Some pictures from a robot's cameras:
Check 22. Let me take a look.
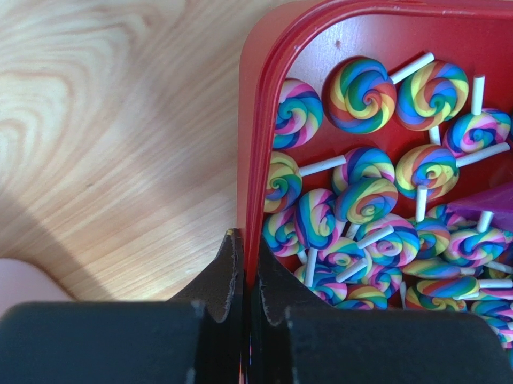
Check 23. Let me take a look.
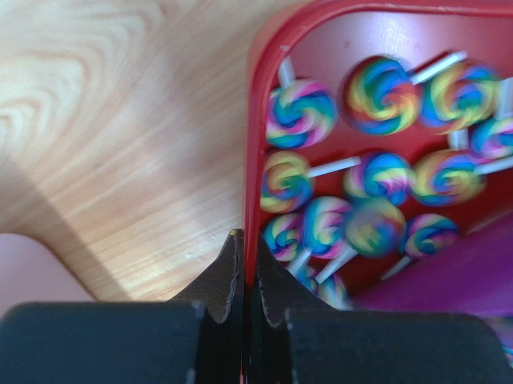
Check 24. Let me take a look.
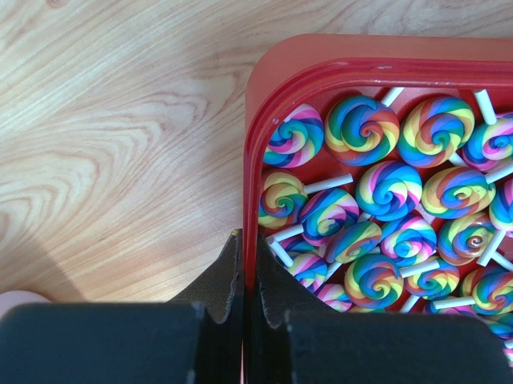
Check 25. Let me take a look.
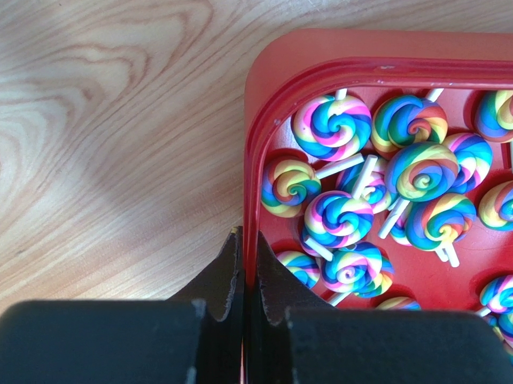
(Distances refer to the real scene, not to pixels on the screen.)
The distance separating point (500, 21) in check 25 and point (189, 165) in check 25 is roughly 0.154 meters.
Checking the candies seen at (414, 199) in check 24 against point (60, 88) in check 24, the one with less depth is the candies seen at (414, 199) in check 24.
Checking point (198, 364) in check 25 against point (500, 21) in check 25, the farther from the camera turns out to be point (500, 21) in check 25.
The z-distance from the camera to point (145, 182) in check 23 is 0.180 meters.
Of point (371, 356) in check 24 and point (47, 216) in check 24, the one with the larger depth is point (47, 216) in check 24.
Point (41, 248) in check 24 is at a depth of 0.212 meters.
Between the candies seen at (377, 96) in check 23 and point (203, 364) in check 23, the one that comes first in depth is point (203, 364) in check 23.
